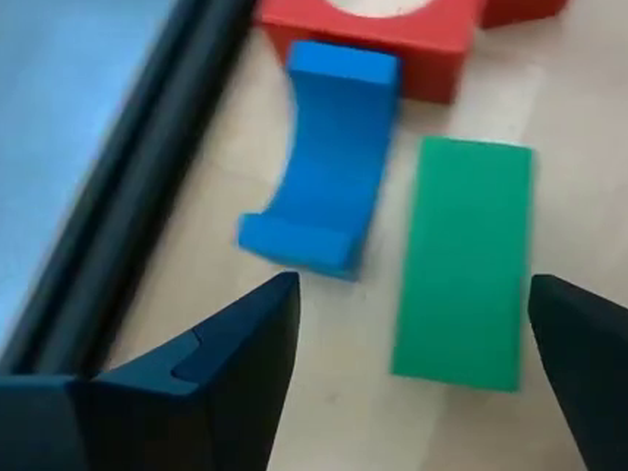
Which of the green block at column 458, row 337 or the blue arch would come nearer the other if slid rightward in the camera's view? the blue arch
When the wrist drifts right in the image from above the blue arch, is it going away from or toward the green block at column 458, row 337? toward
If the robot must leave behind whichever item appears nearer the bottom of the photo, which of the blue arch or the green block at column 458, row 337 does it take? the blue arch
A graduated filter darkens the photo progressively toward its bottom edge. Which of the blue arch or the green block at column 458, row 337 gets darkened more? the green block
